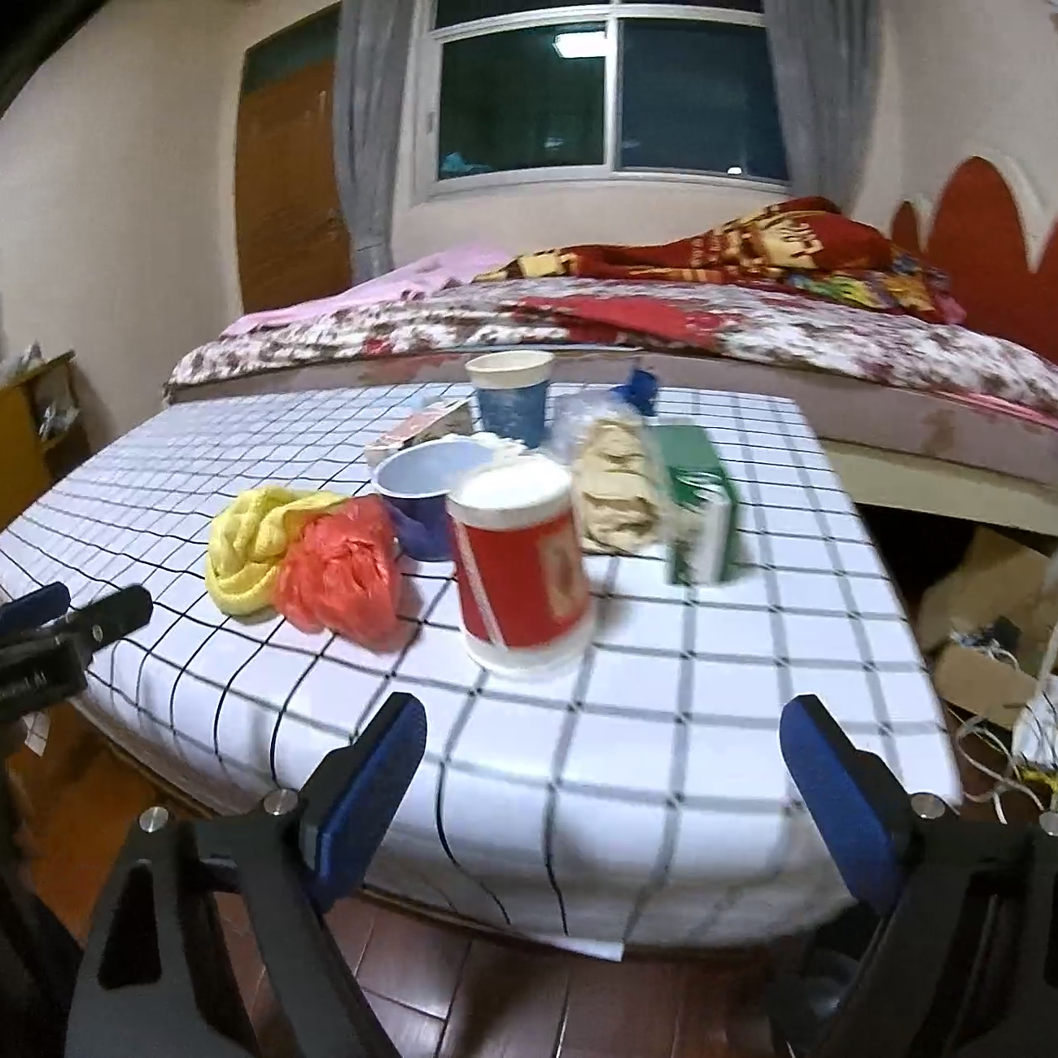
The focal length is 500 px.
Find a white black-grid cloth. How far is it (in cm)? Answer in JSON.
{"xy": [620, 798], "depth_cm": 17.3}
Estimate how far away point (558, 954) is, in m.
0.432
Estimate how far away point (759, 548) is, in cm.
30.4
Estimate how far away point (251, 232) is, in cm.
173.0
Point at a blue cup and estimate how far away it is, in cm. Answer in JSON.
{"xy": [512, 380], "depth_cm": 37.3}
